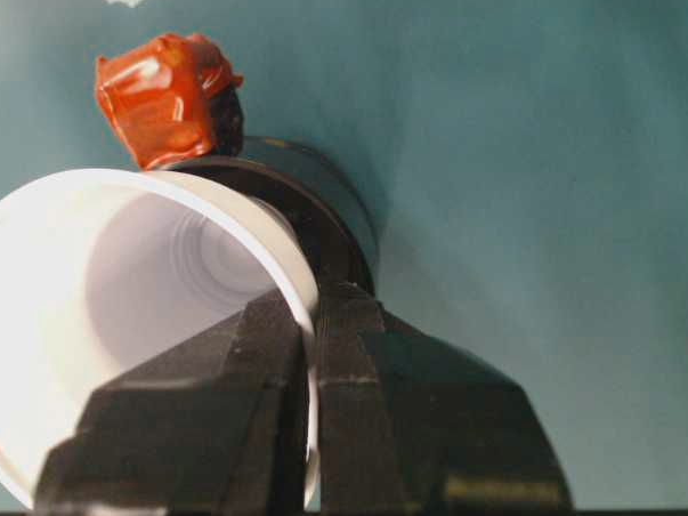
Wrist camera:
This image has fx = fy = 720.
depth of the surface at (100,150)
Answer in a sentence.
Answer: I'd say 22.4cm.
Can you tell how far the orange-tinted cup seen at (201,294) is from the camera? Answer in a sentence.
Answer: I don't see any orange-tinted cup in this image.
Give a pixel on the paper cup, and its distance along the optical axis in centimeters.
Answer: (112,321), 15.2cm
